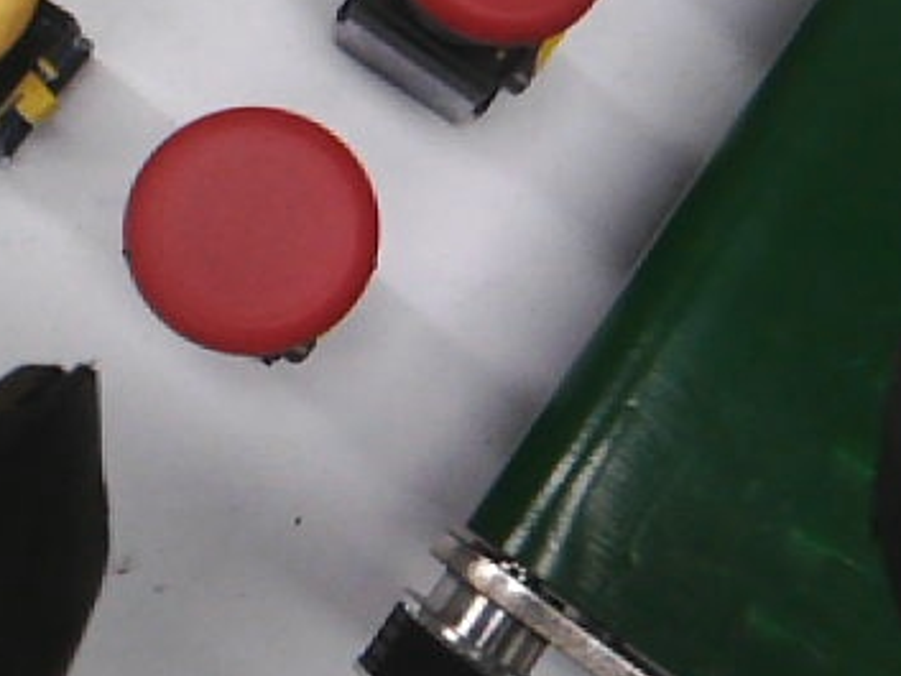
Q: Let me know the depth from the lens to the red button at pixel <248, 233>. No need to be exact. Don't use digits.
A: nineteen centimetres
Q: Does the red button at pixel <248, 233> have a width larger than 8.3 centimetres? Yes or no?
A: no
